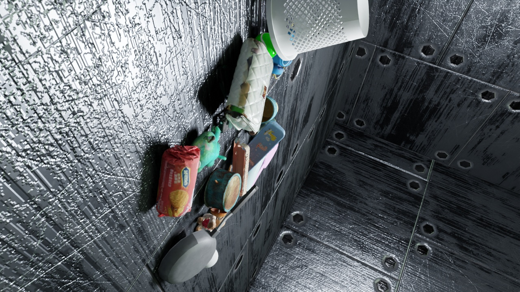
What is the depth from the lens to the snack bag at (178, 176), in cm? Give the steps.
Edge pixels: (183, 145), (173, 217)
Actual size across the view: about 14.9 cm
Apparent size = sqrt((183 - 173)^2 + (217 - 145)^2) = 73 px
Focal length: about 370 px
Depth = focal length * actual size / apparent size = 370 * 14.9 / 73 = 75.5 cm
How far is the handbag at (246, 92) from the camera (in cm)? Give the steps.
Edge pixels: (258, 40), (239, 130)
Actual size across the view: about 21.6 cm
Apparent size = sqrt((258 - 239)^2 + (130 - 40)^2) = 92 px
Depth = focal length * actual size / apparent size = 370 * 21.6 / 92 = 86.9 cm
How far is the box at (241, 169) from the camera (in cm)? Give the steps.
Edge pixels: (243, 143), (240, 196)
Actual size across the view: about 16.1 cm
Apparent size = sqrt((243 - 240)^2 + (196 - 143)^2) = 53 px
Depth = focal length * actual size / apparent size = 370 * 16.1 / 53 = 112.4 cm
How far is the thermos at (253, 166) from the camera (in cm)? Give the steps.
Edge pixels: (254, 137), (251, 187)
Actual size across the view: about 17.2 cm
Apparent size = sqrt((254 - 251)^2 + (187 - 137)^2) = 50 px
Depth = focal length * actual size / apparent size = 370 * 17.2 / 50 = 127.3 cm
